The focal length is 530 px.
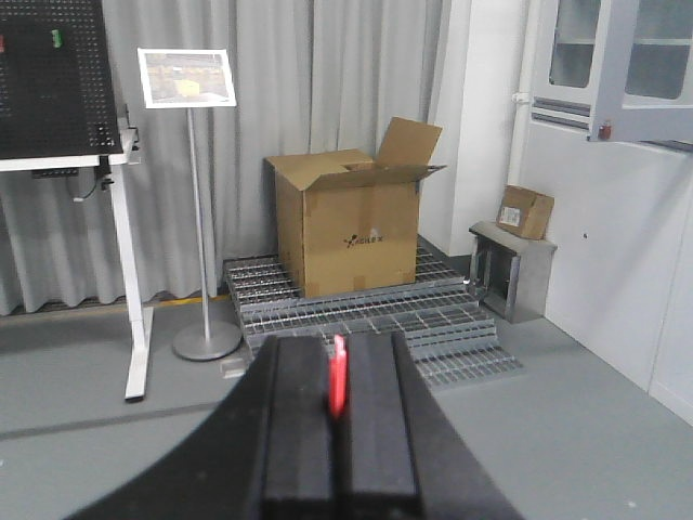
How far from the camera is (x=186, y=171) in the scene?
2307 mm

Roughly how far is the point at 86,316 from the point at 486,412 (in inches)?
66.07

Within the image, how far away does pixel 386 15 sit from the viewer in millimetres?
2325

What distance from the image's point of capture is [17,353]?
2055 millimetres

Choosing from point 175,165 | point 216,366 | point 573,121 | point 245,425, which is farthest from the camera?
point 175,165

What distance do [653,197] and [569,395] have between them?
0.730 metres

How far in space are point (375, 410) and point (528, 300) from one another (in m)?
2.416

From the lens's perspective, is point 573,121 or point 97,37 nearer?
point 97,37

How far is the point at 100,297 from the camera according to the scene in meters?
2.368

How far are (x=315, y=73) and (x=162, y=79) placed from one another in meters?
0.816

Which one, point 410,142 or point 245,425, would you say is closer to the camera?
point 245,425

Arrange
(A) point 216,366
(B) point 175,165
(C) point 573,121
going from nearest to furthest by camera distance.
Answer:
(A) point 216,366, (C) point 573,121, (B) point 175,165

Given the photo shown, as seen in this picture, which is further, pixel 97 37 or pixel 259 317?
pixel 259 317

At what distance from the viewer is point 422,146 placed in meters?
2.118

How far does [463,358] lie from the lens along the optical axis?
2046mm

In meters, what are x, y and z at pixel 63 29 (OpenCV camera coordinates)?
(-0.729, -0.556, 1.449)

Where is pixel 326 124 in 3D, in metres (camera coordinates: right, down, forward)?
(-0.037, -0.524, 2.493)

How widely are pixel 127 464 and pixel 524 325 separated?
64.64 inches

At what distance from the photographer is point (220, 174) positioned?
2.375m

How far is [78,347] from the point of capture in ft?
6.896

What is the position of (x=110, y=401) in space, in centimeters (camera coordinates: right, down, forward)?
(-74.4, 55.0, 179.3)

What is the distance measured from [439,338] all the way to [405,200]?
1.767 ft

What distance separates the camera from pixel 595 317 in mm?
2104
